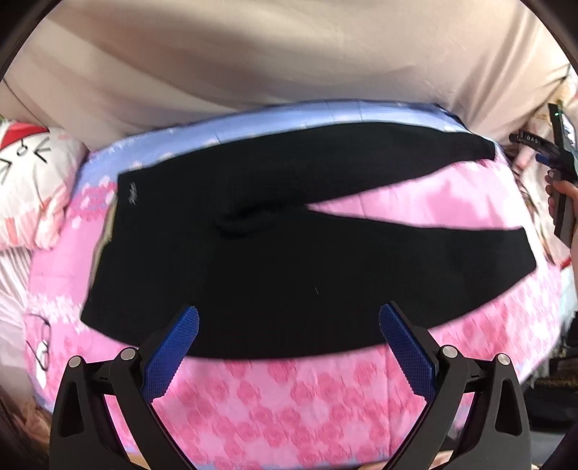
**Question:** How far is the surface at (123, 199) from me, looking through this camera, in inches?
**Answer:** 13.6

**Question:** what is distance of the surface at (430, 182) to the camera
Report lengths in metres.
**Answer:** 0.354

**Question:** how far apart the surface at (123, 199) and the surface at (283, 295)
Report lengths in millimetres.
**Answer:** 361

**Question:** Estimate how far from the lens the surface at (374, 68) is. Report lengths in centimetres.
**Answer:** 28.1

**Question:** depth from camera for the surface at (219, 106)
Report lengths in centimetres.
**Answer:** 39.8

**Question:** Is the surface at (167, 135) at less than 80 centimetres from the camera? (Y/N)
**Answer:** Y

